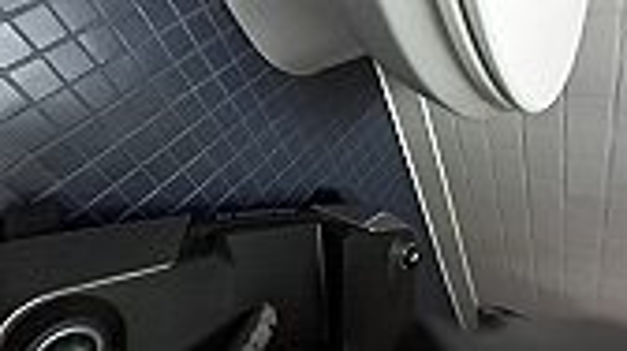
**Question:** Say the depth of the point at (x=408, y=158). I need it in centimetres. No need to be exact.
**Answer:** 107cm.

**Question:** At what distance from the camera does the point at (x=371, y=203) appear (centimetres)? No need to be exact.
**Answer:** 101cm.

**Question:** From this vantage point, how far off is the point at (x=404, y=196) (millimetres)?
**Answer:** 1130mm.

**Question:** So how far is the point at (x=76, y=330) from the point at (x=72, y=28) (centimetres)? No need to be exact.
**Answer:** 43cm.

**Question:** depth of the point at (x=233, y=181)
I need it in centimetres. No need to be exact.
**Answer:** 69cm.

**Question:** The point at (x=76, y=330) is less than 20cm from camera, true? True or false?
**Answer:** False.

